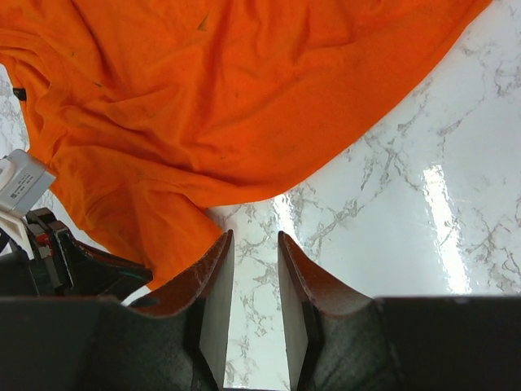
tool tip to the orange cloth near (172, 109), distance please
In centimeters, please. Return JSON.
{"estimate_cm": 20.0}
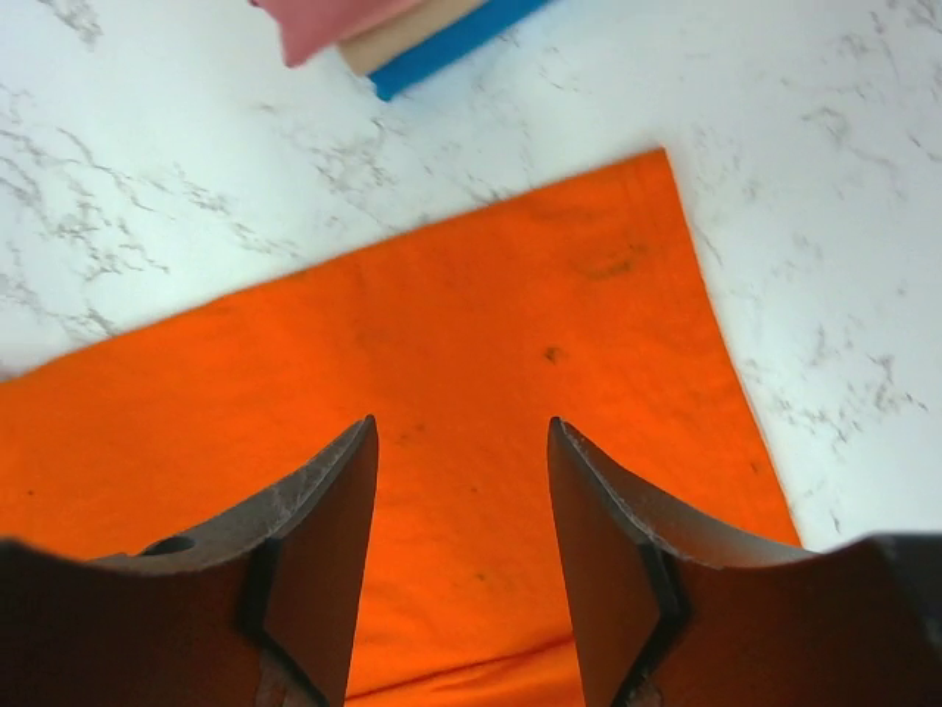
tool tip to the orange cloth near (524, 310), distance please
In centimeters, please. Return JSON.
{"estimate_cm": 13.5}
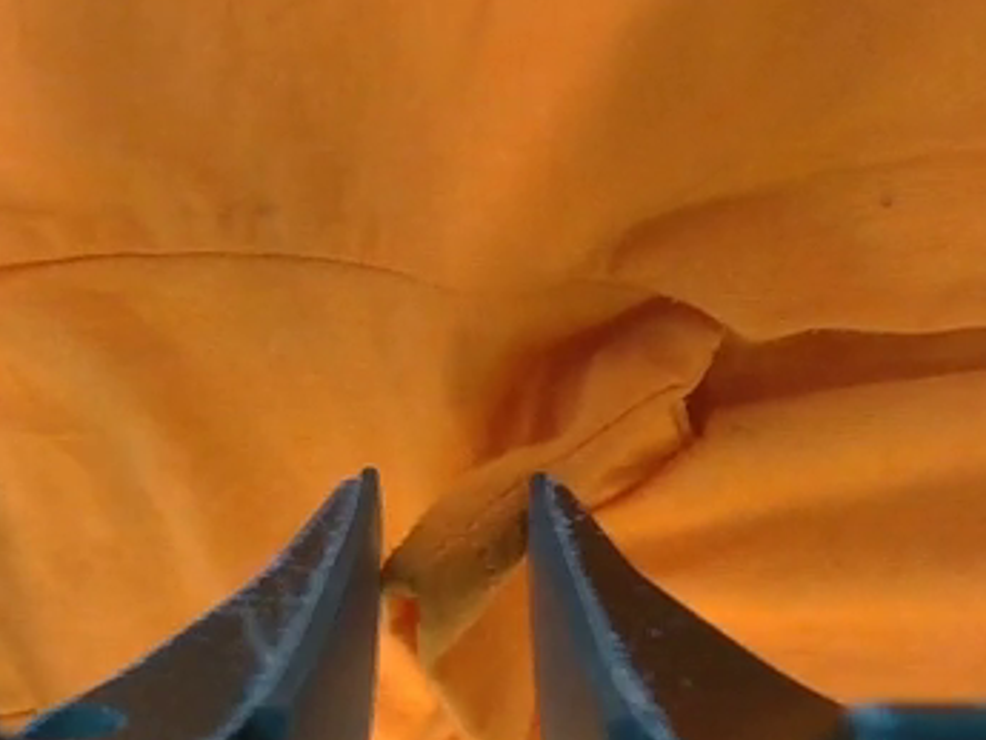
tool tip to the orange cloth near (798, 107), distance please
In centimeters, please. Return JSON.
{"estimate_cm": 7.3}
